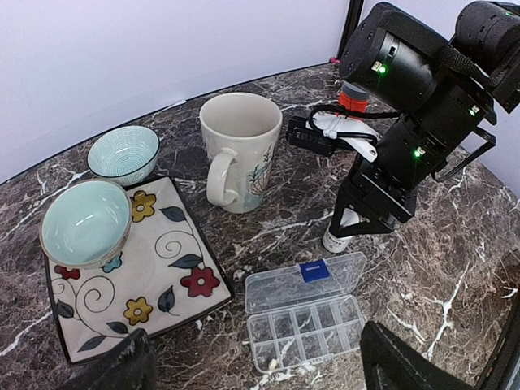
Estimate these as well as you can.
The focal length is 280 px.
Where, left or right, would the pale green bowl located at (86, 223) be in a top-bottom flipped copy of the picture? Left
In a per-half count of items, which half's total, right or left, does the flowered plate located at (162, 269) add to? Left
